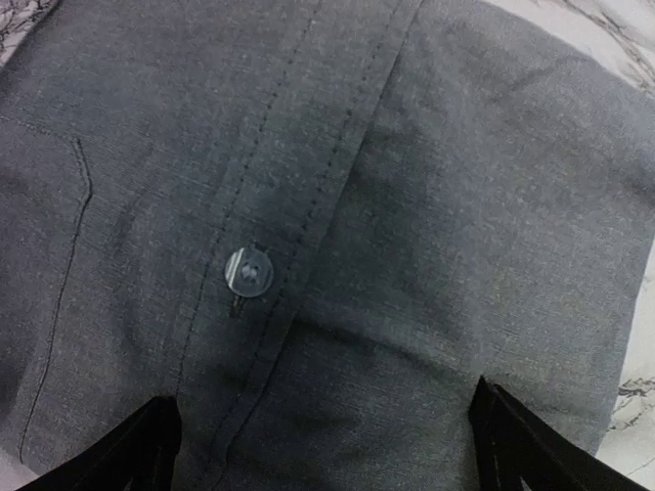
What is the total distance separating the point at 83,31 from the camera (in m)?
0.100

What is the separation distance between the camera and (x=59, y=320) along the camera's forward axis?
0.088 meters

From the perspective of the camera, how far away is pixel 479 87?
117mm

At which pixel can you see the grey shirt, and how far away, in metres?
(440, 205), 0.104 metres

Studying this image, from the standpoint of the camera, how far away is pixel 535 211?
110 millimetres

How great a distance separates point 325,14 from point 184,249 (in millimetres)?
93

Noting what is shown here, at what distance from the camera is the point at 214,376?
0.301ft

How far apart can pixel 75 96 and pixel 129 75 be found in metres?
0.023

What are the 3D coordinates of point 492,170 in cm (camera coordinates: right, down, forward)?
(6.0, -2.5, 11.1)

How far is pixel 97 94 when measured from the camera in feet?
0.318

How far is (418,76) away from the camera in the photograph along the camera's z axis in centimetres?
11.1

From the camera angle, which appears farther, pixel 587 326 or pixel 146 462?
pixel 587 326

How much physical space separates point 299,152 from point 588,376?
0.443 feet

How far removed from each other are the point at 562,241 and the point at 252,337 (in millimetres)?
112

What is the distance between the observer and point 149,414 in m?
0.079

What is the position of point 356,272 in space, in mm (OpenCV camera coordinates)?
(11, 8, 99)

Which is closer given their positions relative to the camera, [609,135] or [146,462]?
[146,462]
